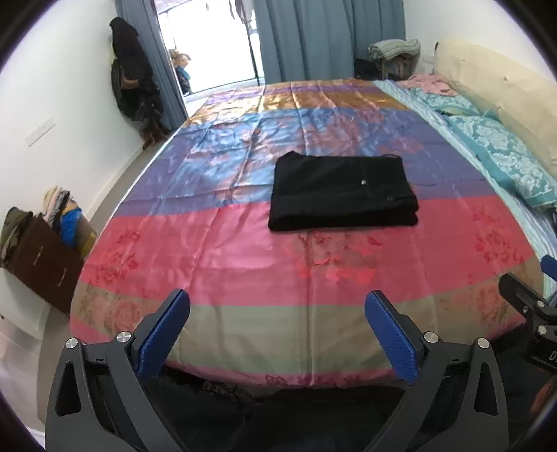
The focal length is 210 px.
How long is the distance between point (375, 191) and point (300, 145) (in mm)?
328

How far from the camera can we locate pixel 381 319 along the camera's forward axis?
87 mm

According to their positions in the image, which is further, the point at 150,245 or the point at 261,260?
the point at 150,245

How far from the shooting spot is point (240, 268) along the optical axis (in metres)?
0.372

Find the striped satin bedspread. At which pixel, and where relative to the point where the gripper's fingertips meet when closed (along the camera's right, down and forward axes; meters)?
[305, 271], offset (0.050, 0.031, 0.218)

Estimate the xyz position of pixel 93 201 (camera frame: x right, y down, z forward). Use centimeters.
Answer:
(-176.4, -29.2, 151.2)

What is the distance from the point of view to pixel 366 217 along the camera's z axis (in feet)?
1.260

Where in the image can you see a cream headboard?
(497,94)

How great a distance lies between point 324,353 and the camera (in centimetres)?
25.7

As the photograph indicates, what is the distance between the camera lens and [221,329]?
29.9 centimetres

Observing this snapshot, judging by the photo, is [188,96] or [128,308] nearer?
[128,308]

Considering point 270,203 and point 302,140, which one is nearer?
point 270,203

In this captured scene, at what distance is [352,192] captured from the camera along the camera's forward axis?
0.425m

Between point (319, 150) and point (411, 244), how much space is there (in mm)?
396

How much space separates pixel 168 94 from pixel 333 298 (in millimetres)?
2876

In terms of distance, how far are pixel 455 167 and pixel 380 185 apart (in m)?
0.382

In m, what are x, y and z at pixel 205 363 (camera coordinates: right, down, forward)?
(-0.106, 0.200, 0.271)

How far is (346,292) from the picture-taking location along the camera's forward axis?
31.2 centimetres

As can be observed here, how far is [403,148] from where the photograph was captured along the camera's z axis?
0.582 metres
